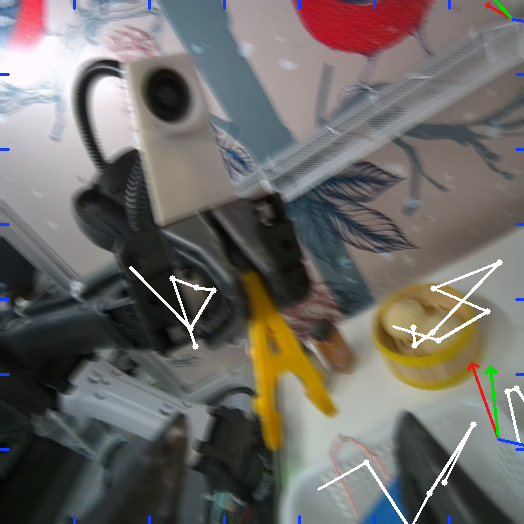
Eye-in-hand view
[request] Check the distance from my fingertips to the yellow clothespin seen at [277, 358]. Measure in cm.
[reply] 2.0 centimeters.
